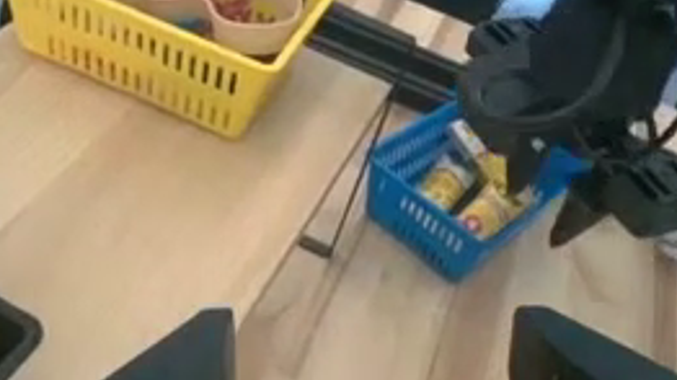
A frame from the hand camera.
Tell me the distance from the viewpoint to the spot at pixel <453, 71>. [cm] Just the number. 78.5
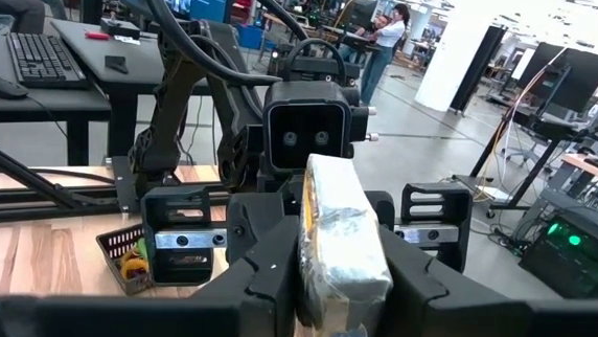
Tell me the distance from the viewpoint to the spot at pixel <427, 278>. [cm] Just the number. 6.5
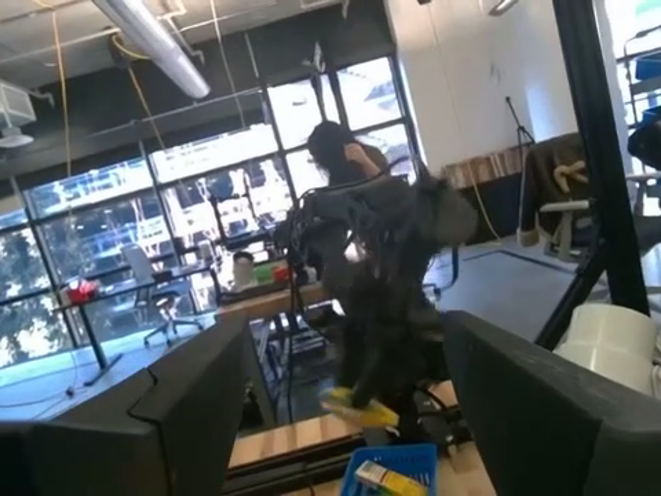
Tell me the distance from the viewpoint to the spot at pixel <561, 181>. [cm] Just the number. 272.8
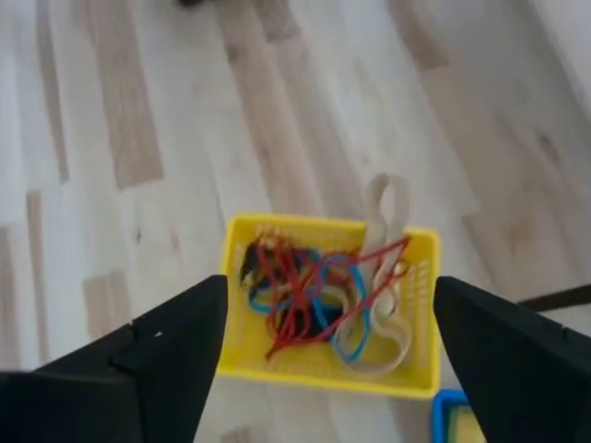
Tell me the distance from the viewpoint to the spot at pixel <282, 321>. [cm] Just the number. 31.3
